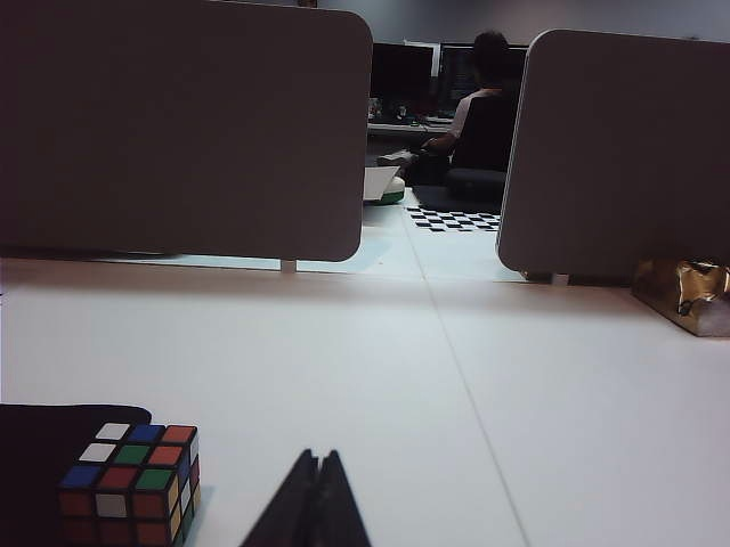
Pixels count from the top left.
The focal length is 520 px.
Question: Along the approach direction, how far must the gripper still advance to reach the cube near [130, 490]?
Answer: It's 10.6 cm.

Question: Left or right of the gripper: the cube near [130, 490]?
Answer: left

